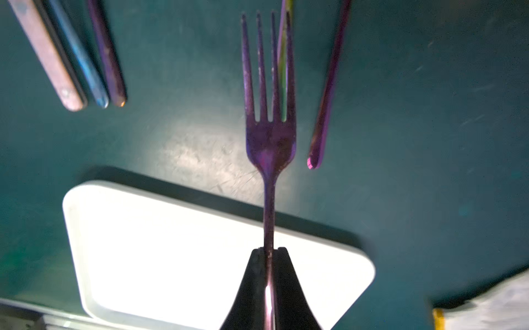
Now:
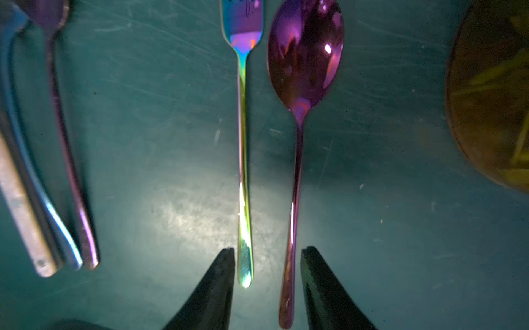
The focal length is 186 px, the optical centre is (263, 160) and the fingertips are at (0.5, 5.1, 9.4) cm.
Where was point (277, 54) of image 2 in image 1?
out of view
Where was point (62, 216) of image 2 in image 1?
[80, 42]
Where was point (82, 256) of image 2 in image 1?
[108, 92]
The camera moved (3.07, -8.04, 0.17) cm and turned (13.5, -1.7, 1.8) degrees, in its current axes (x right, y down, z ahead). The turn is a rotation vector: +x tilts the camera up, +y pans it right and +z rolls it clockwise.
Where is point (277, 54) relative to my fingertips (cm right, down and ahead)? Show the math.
In image 1: out of view, so can't triangulate
Depth by eye ≈ 10.5 cm
Right of the camera ≈ 0.8 cm
Down from the camera ≈ -5.6 cm
From the fingertips = (right, down, depth) − fingertips = (0.8, -5.6, 10.5) − (0.5, 5.1, 9.4) = (0.3, -10.7, 1.1) cm
Between the fingers? no
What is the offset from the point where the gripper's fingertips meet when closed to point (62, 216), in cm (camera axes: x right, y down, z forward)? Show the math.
In image 1: (80, 42)
Lens distortion: small, but non-square pixels can throw off triangulation
Depth by eye ≈ 13.9 cm
Right of the camera ≈ -15.1 cm
Down from the camera ≈ 4.0 cm
From the fingertips = (right, down, depth) − fingertips = (-15.1, 4.0, 13.9) − (0.5, 5.1, 9.4) = (-15.6, -1.1, 4.5) cm
Between the fingers? no
